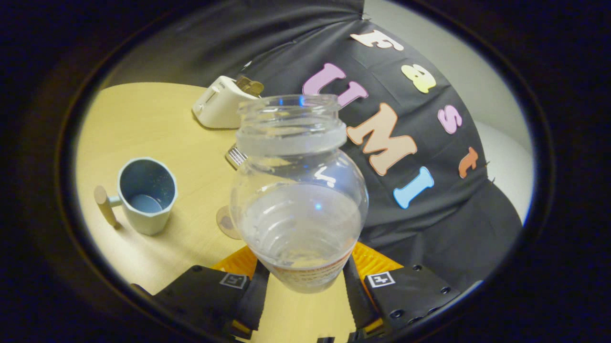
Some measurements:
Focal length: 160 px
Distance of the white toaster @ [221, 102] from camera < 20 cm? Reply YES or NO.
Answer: NO
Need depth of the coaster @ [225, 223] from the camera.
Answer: Roughly 26.3 cm
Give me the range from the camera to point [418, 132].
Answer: Roughly 72.0 cm
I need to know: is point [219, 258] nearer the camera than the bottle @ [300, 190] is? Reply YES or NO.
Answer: NO
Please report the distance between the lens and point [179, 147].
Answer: Roughly 26.4 cm
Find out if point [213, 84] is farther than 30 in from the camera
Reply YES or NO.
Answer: NO
